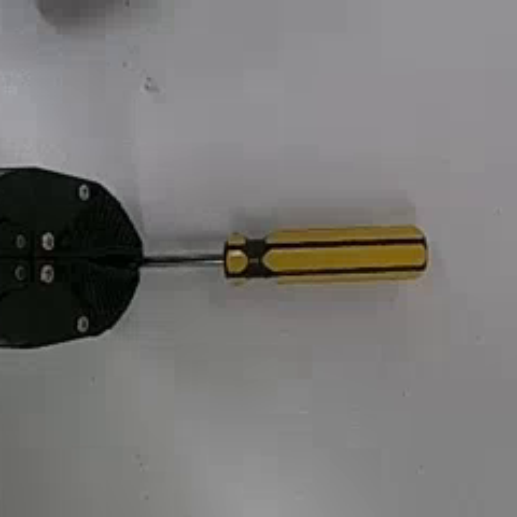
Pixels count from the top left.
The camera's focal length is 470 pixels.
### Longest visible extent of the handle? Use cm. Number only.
7.5

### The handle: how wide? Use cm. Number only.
1.9

